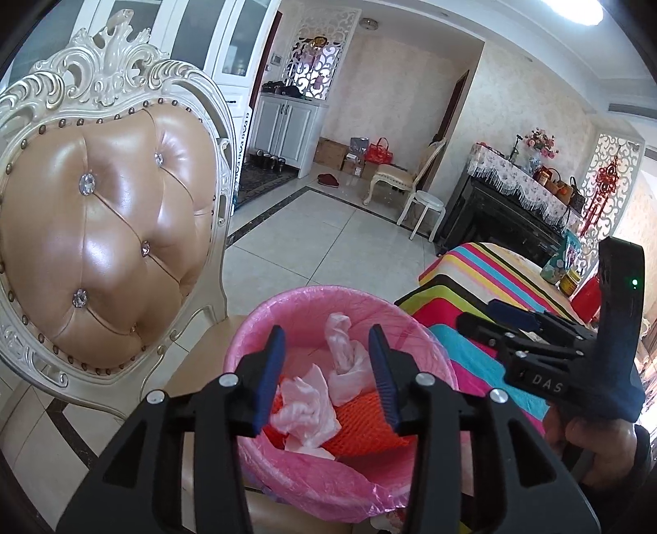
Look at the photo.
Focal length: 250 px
The distance from the camera to the spot at pixel (x=383, y=376) is 8.8 centimetres.
Weighing the pink plastic bag near (x=288, y=484) against the spot at pixel (x=376, y=71) for camera distance, the nearer is the pink plastic bag near (x=288, y=484).
The spot at pixel (x=229, y=268) sits 143.3 centimetres from the camera.
The spot at pixel (x=175, y=315) lies at roughly 41.4 centimetres from the camera.
In this photo, of the spot at pixel (x=421, y=428) and the spot at pixel (x=331, y=241), the one closer to the camera is the spot at pixel (x=421, y=428).
distance from the pink plastic bag near (x=288, y=484) to the spot at pixel (x=376, y=71) is roughly 441.8 centimetres
The distance separating the spot at pixel (x=229, y=268) and the spot at pixel (x=383, y=376) is roughly 147.5 centimetres.
distance from the spot at pixel (x=467, y=130) to the spot at pixel (x=331, y=241) is roughly 190.9 centimetres
